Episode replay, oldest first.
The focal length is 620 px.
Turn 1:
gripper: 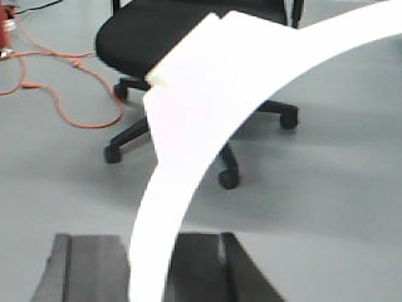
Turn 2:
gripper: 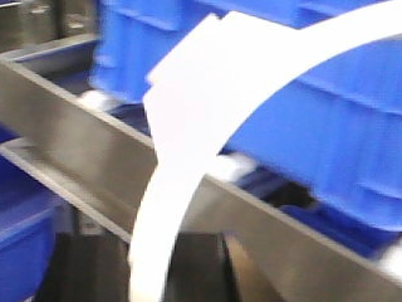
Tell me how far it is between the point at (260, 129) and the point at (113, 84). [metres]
0.17
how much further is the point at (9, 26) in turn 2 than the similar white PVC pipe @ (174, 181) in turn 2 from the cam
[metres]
0.65
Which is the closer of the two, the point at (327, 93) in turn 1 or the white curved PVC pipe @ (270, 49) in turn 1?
white curved PVC pipe @ (270, 49) in turn 1
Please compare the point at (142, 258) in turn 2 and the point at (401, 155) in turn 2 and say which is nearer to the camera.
point at (142, 258) in turn 2
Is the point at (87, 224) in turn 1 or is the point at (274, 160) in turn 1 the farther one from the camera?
point at (274, 160) in turn 1
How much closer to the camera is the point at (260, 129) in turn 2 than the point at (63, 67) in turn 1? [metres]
1.94
